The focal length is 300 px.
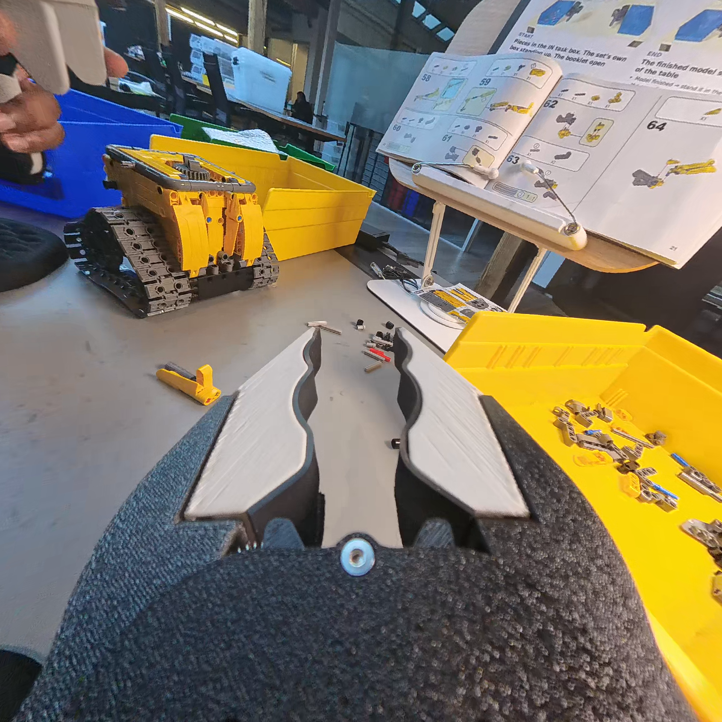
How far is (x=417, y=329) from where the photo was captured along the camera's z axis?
39.6 centimetres

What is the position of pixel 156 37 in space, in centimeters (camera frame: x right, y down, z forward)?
(-305.8, -484.7, 453.2)

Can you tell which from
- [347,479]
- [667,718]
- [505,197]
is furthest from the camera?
[505,197]

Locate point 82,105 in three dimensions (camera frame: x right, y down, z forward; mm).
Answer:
(-473, -435, 515)

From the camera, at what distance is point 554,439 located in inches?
11.33

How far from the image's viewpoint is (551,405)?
33.5 centimetres

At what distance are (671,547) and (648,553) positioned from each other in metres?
0.028

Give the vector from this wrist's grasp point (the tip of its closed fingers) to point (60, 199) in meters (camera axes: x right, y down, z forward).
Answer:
(-0.355, -0.177, 0.205)

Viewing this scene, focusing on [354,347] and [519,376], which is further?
[354,347]

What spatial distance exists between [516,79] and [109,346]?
45.8 cm

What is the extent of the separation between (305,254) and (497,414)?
464 millimetres

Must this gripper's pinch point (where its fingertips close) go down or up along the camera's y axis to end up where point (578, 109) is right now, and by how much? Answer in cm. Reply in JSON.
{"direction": "up", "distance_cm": 22.9}

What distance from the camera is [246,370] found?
257 mm

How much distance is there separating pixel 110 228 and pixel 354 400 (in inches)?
9.34

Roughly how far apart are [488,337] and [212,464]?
0.221 metres

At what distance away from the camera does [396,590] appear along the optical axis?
0.156ft

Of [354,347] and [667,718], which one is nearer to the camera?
[667,718]

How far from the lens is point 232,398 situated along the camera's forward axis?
0.303ft

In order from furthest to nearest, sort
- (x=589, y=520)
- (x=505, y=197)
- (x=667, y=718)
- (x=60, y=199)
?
(x=60, y=199)
(x=505, y=197)
(x=589, y=520)
(x=667, y=718)

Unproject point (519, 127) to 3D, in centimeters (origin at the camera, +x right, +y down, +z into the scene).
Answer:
(16.5, -24.3, 31.6)

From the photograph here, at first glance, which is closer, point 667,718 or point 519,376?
point 667,718

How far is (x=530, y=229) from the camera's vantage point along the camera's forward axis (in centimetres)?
30.4

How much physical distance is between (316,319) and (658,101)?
0.369m

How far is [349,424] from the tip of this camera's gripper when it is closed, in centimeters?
11.0

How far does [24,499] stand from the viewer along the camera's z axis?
0.482ft

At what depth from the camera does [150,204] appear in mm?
249

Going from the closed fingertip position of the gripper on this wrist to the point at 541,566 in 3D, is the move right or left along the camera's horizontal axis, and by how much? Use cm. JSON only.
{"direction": "right", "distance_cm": 3.2}
